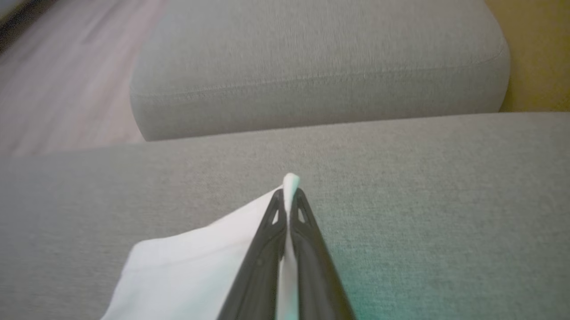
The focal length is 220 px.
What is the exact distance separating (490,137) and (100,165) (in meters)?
0.351

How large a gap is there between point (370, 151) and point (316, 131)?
0.166 ft

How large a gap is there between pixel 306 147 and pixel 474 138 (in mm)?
134

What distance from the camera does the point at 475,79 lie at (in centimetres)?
26.4

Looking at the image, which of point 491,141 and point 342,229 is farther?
point 491,141

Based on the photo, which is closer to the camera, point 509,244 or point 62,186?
point 509,244

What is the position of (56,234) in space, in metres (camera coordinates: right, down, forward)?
(-0.190, 0.047, 0.174)

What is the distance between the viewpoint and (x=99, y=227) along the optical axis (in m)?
0.170

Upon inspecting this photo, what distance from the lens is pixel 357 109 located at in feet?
0.951

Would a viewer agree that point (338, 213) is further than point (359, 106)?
No

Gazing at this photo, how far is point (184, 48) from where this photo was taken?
32.2 cm

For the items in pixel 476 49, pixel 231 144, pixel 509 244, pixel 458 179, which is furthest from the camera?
pixel 476 49

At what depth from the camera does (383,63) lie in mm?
262

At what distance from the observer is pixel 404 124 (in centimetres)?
18.8

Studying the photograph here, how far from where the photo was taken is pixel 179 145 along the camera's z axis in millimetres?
214

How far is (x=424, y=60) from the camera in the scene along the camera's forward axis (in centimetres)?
25.7

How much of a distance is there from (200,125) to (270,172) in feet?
0.665

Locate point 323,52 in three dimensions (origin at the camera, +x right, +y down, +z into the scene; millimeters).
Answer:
(49, -159, 275)

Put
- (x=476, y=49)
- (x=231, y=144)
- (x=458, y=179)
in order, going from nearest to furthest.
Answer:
(x=458, y=179)
(x=231, y=144)
(x=476, y=49)

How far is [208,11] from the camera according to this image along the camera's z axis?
1.139ft

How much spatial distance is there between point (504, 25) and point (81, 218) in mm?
559

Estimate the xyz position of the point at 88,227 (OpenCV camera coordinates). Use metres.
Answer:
(-0.158, 0.040, 0.172)

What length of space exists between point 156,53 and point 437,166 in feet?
1.335
